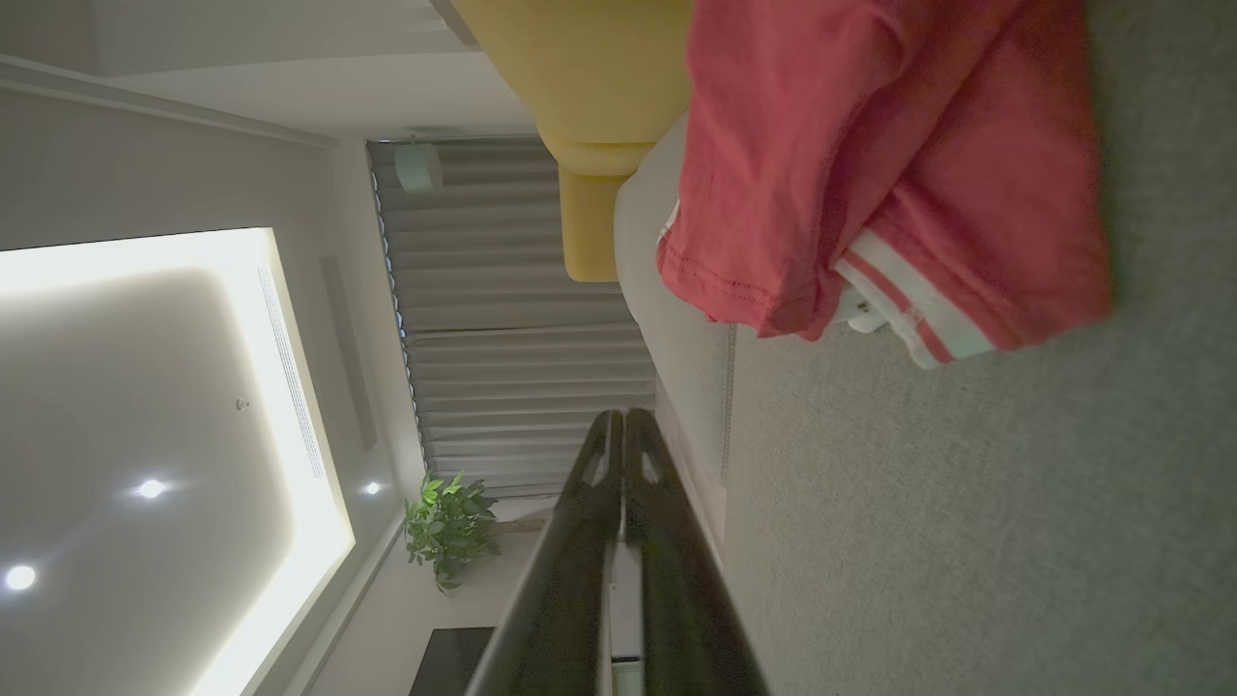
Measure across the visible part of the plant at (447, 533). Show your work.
Real size: about 59.5 cm
Edges: (405, 538), (489, 529)
Size in the image = sqrt((489 - 405)^2 + (538 - 529)^2) = 84 px
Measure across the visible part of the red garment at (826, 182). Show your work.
Real size: about 14.0 cm
Edges: (680, 182), (1097, 182)
Size in the image = 1097 - 680 = 417 px
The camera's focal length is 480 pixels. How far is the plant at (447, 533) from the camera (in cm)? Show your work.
Depth = focal length * real size / size in the image = 480 * 59.5 / 84 = 340.0 cm
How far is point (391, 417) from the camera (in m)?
3.869
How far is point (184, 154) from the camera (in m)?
2.038
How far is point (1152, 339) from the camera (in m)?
0.097
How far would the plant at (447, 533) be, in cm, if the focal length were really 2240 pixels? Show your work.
Depth = focal length * real size / size in the image = 2240 * 59.5 / 84 = 1586.7 cm
